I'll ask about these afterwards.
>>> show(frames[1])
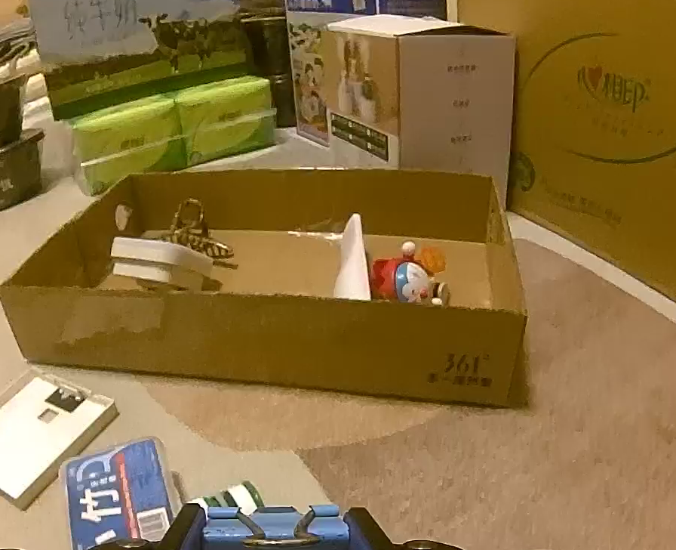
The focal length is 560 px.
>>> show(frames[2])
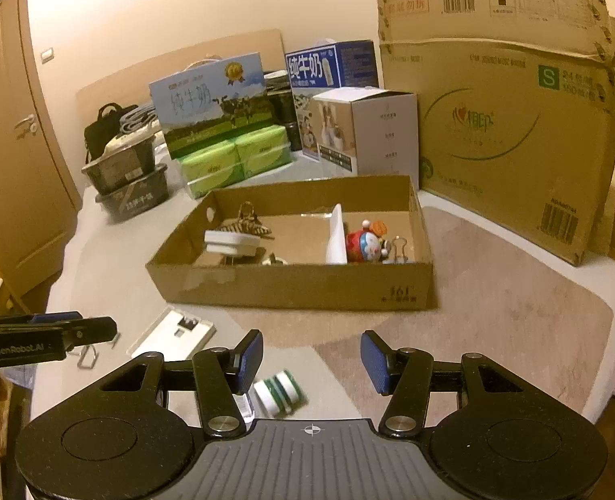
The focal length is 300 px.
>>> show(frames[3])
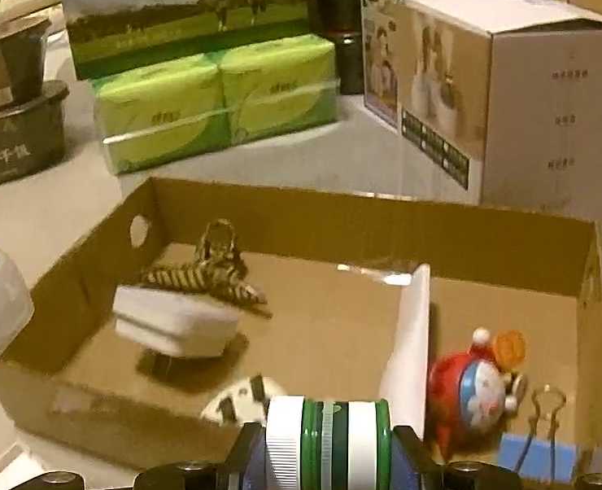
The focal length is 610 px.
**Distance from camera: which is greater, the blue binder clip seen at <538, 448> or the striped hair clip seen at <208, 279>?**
striped hair clip

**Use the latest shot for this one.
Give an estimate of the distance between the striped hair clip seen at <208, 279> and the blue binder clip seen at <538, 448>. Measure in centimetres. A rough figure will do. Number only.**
25

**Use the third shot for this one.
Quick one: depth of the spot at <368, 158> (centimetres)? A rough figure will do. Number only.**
61

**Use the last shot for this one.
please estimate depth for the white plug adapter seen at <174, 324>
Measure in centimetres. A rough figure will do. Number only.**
33

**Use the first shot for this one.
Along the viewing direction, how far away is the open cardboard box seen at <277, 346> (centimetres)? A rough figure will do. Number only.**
32

